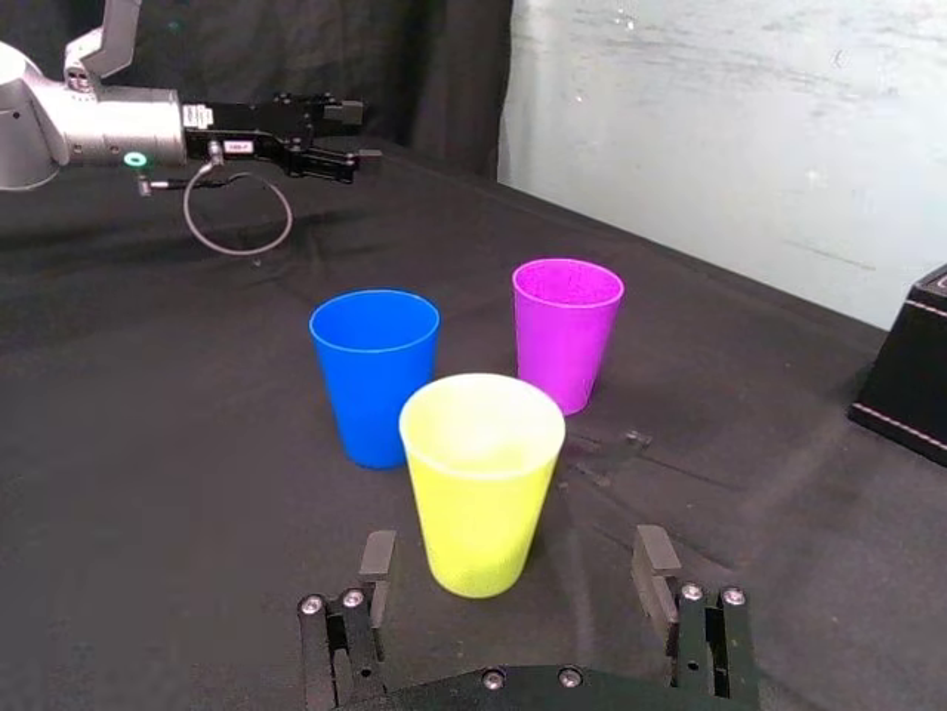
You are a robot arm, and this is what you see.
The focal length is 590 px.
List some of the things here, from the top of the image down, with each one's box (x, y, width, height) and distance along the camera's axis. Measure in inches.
1. purple cup: [512, 259, 112, 156]; 12.2 in
2. black box: [848, 265, 99, 200]; 13.4 in
3. blue cup: [309, 290, 130, 178]; 13.1 in
4. yellow cup: [400, 373, 165, 225]; 10.1 in

